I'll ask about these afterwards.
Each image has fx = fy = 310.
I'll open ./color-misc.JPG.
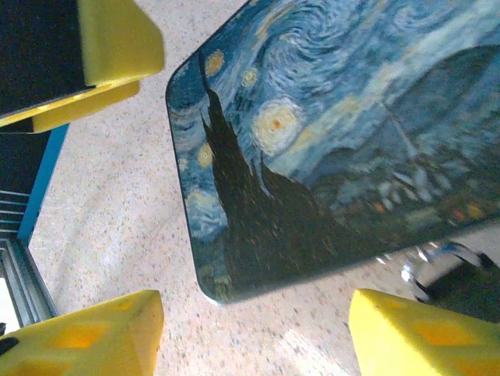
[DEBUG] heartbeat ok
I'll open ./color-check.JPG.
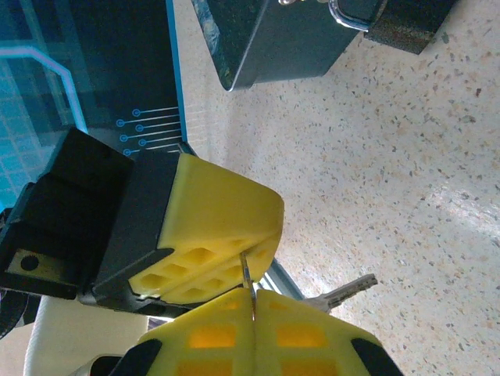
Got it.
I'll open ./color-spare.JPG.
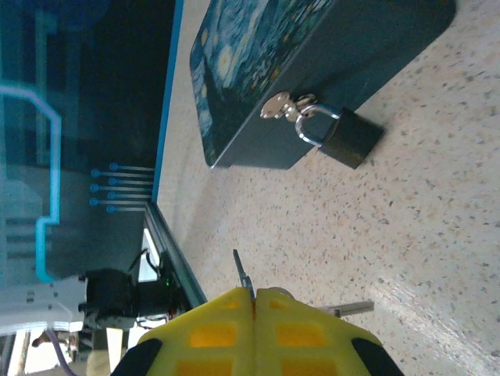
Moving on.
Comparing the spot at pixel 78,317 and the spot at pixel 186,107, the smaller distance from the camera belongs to the spot at pixel 78,317.
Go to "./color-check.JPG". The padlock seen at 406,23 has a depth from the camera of 13.4 cm.
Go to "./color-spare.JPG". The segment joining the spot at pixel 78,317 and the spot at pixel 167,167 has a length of 31.6 cm.
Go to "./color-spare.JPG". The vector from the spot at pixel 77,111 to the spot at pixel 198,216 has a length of 40.6 cm.
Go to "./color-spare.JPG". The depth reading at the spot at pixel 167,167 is 63.7 cm.
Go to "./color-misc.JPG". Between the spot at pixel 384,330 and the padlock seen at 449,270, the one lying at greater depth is the padlock seen at 449,270.
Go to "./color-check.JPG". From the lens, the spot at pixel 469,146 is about 14.0 cm away.
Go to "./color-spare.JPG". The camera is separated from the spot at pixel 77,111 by 65.2 cm.
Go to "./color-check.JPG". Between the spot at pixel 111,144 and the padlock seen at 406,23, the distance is 69.7 cm.
